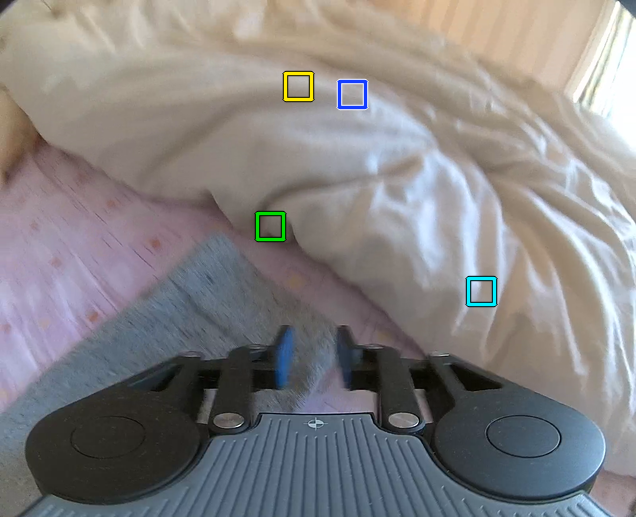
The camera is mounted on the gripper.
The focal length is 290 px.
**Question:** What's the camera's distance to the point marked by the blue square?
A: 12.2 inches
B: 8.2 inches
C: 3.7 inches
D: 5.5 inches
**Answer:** B

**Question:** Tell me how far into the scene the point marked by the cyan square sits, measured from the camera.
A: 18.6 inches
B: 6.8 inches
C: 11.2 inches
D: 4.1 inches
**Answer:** B

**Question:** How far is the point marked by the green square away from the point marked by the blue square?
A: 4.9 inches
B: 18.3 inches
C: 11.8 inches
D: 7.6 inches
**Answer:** A

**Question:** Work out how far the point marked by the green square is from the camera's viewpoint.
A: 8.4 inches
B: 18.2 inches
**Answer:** A

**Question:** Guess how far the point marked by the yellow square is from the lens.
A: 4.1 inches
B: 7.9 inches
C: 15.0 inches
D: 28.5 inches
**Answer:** B

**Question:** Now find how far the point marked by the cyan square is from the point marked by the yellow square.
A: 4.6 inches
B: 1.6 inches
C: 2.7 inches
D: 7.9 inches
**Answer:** D

